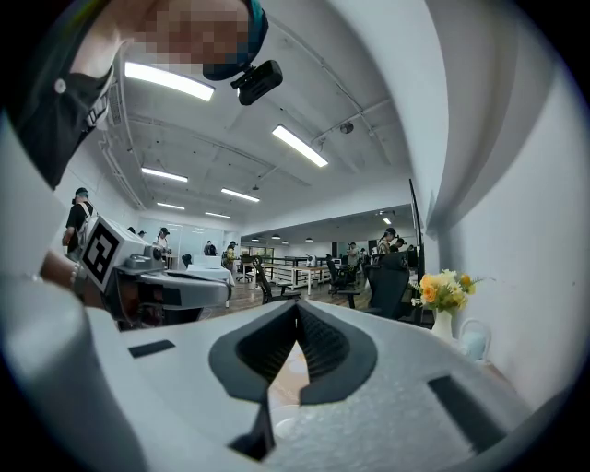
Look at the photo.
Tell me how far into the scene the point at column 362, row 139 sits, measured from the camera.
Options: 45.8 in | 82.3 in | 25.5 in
82.3 in
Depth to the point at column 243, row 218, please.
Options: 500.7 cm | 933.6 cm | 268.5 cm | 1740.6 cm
500.7 cm
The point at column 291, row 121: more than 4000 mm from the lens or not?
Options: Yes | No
No
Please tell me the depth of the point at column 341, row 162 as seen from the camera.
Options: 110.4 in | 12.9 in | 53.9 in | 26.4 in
110.4 in
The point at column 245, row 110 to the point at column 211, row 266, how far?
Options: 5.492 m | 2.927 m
2.927 m
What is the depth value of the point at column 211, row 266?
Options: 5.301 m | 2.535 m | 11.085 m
2.535 m
